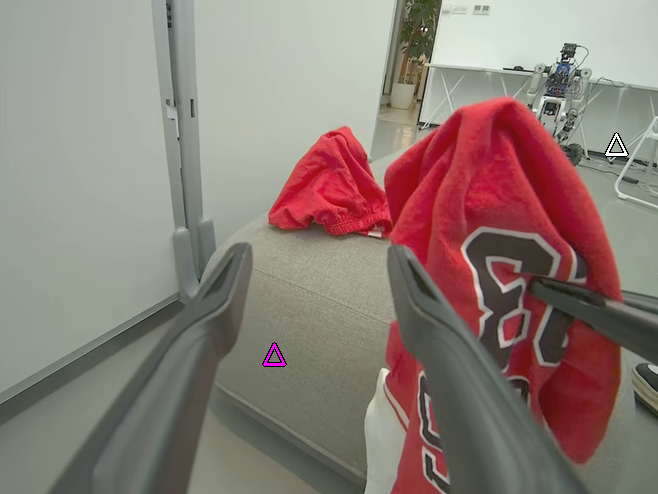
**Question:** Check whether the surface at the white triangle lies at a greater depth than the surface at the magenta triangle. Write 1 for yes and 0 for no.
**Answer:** 1

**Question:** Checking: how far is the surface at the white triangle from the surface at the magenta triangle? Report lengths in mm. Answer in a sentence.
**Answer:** The distance separating the surface at the white triangle and the surface at the magenta triangle is roughly 4138 millimeters.

